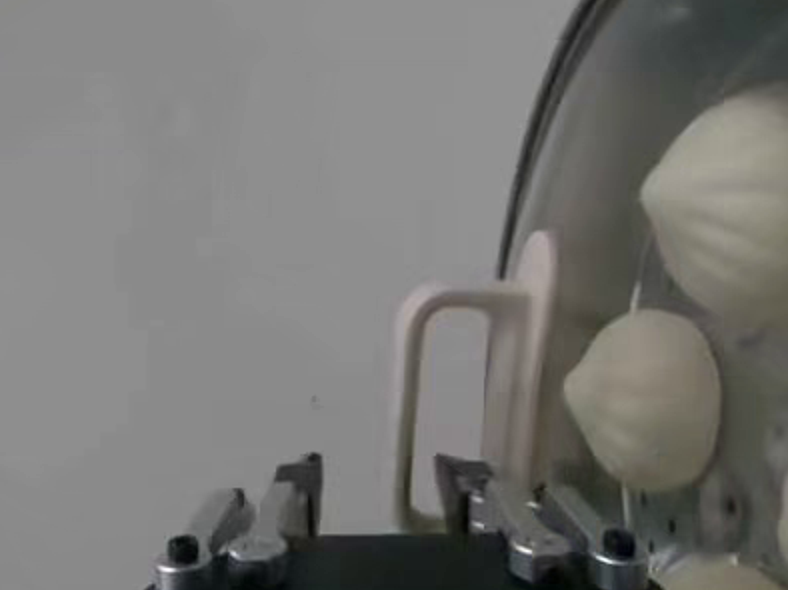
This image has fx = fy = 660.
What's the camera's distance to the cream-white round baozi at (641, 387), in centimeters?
26

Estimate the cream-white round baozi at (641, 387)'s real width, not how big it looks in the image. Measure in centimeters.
6

